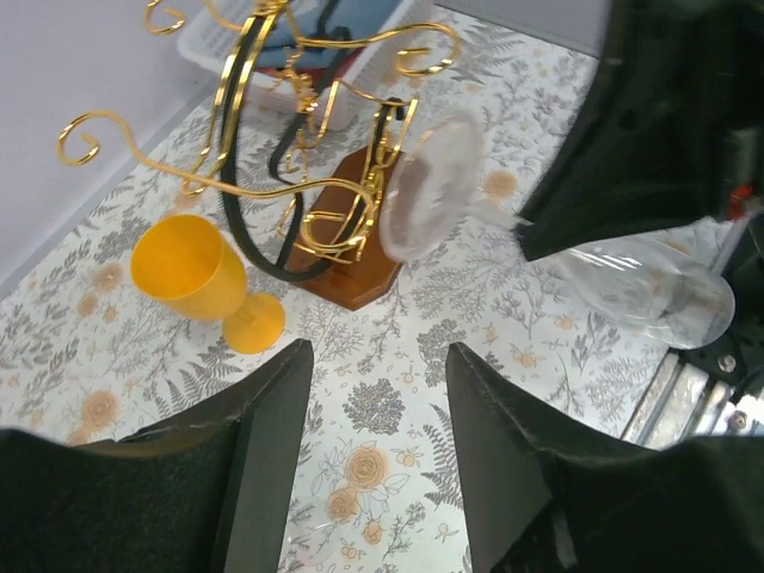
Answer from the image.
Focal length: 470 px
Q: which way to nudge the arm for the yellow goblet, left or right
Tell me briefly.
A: left
